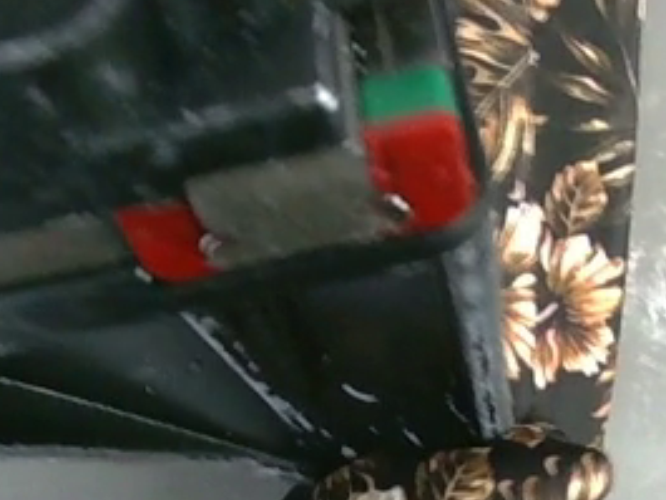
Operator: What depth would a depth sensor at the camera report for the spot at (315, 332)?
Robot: The estimated depth of the spot at (315, 332) from the camera is 10.7 cm.
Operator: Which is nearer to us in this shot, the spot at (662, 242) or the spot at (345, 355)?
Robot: When the spot at (662, 242) and the spot at (345, 355) are compared by distance to the camera, the closer is the spot at (345, 355).
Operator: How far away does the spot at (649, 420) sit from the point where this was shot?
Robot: The camera depth at the spot at (649, 420) is 14.3 cm.
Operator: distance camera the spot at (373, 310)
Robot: Along the camera's viewing axis, the spot at (373, 310) is 10.4 cm out.
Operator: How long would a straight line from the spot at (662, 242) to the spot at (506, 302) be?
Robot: The actual distance between the spot at (662, 242) and the spot at (506, 302) is close to 2.5 cm.
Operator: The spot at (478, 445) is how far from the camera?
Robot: In camera coordinates, the spot at (478, 445) has a depth of 11.9 cm.
